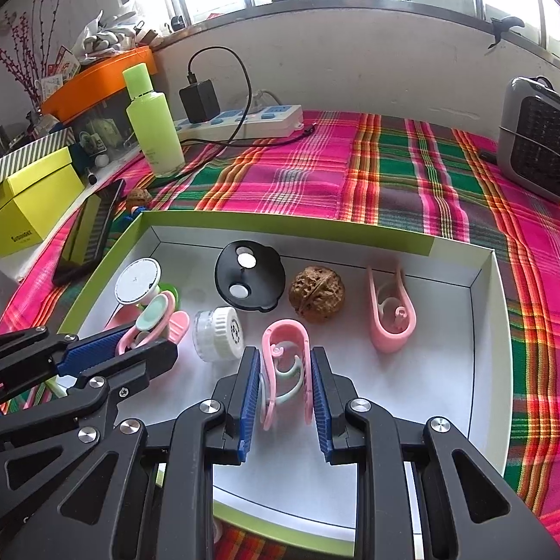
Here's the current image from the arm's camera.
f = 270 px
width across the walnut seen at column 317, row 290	2.9 centimeters.
